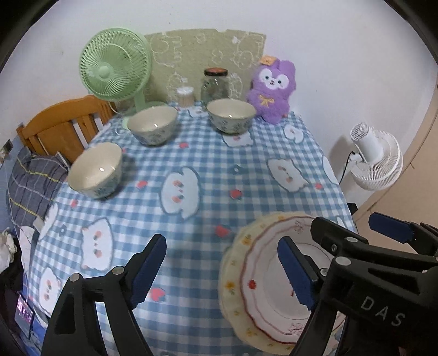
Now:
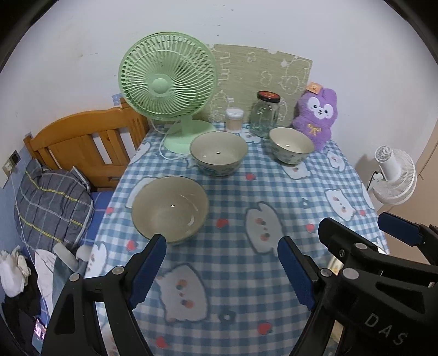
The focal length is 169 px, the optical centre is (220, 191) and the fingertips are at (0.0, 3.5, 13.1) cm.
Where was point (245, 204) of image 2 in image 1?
[169, 169]
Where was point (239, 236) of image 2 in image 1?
[153, 196]
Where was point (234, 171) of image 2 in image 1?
[166, 139]
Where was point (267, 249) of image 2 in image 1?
[175, 209]
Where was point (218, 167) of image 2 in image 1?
[144, 134]
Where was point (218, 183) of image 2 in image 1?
[152, 151]
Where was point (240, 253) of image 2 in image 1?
[149, 211]
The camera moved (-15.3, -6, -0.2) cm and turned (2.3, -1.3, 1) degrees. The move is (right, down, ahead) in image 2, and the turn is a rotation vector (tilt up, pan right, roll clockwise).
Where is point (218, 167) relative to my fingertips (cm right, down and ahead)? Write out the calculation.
In image 1: (144, 134)
Lens distortion: too large to triangulate
Depth ~ 32.5 cm
Right of the camera = (x - centre x) * depth / focal length = (218 - 220) * 32.5 / 169 = -0.4 cm
Down from the camera = (y - centre y) * depth / focal length = (167 - 191) * 32.5 / 169 = -4.6 cm
From the fingertips = (right, down, depth) - fingertips = (-0.4, -4.6, 32.5) - (0.0, 3.5, 13.1) = (-0.4, -8.1, 19.4) cm
Between the fingers? no
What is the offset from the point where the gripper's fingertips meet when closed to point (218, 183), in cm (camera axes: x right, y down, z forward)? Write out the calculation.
In image 1: (152, 151)
Lens distortion: too large to triangulate
Depth ~ 38.2 cm
Right of the camera = (x - centre x) * depth / focal length = (218 - 220) * 38.2 / 169 = -0.5 cm
Down from the camera = (y - centre y) * depth / focal length = (183 - 191) * 38.2 / 169 = -1.8 cm
From the fingertips = (right, down, depth) - fingertips = (-0.5, -1.8, 38.2) - (0.0, 3.5, 13.1) = (-0.5, -5.3, 25.1) cm
Between the fingers? no
